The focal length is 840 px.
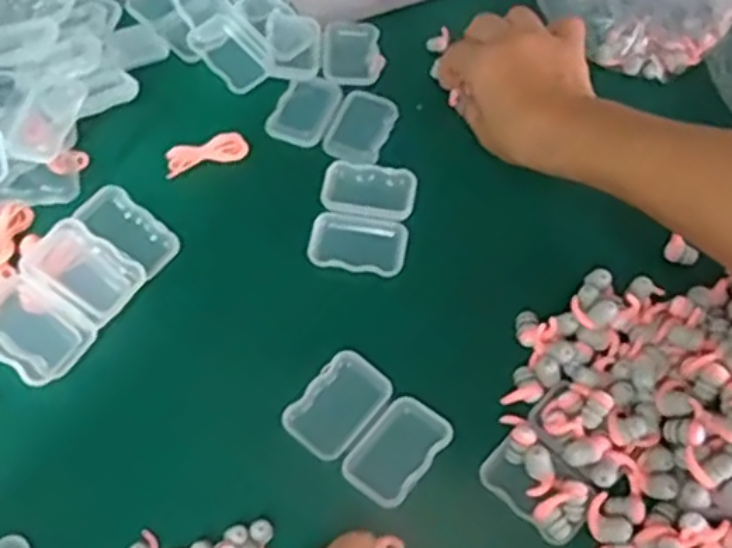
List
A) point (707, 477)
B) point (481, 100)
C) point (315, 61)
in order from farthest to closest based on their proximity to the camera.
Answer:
point (315, 61) → point (481, 100) → point (707, 477)

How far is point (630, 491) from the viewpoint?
0.431 metres

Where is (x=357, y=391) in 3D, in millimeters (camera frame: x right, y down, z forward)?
(-4, 64, 460)

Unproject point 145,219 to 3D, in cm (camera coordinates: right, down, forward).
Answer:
(-13.0, -3.2, 50.4)

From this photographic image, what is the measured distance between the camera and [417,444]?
44.5 cm

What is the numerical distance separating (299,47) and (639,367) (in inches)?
12.30

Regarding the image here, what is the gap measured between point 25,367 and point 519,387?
0.860ft

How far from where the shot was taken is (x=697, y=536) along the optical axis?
40.9 cm

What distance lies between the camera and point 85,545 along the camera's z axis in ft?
1.378

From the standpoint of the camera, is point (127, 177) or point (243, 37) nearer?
point (127, 177)

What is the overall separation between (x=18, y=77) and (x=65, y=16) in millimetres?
68

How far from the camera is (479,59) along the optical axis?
19.47 inches

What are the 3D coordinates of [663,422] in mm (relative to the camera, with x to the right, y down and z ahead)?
(156, 78, 437)

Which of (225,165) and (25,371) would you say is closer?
(25,371)

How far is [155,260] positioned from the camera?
503 millimetres

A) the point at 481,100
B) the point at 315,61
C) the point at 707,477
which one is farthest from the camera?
the point at 315,61

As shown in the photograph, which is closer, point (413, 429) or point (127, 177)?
point (413, 429)

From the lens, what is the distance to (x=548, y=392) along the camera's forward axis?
1.499 feet

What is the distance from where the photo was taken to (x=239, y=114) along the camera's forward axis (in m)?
0.560

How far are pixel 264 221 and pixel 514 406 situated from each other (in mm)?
189

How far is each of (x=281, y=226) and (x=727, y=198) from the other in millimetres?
260

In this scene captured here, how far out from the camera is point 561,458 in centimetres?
43.4

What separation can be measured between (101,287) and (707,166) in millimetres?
326
